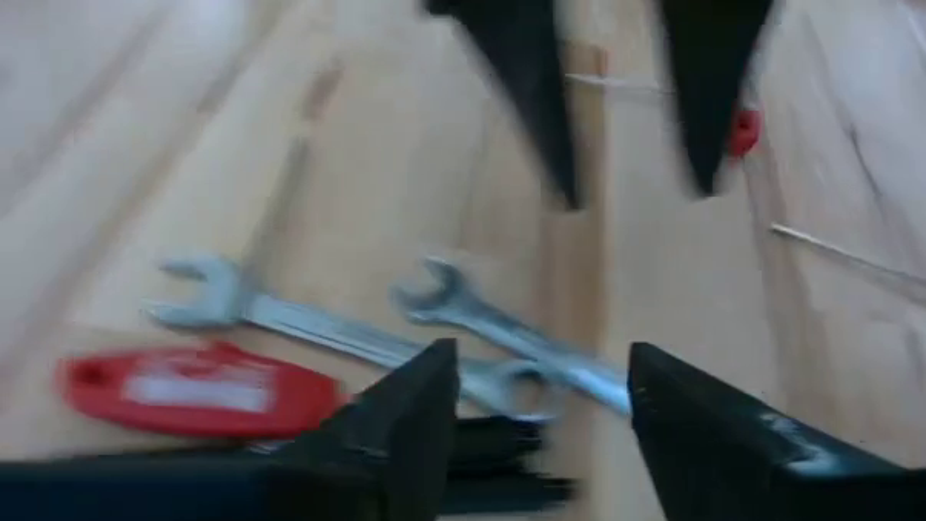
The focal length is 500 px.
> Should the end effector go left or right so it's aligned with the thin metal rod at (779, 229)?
Right.
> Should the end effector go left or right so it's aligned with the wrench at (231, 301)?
Left.
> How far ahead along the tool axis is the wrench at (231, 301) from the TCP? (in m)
0.055 meters.
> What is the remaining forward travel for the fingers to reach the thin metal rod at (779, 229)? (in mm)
120 millimeters.
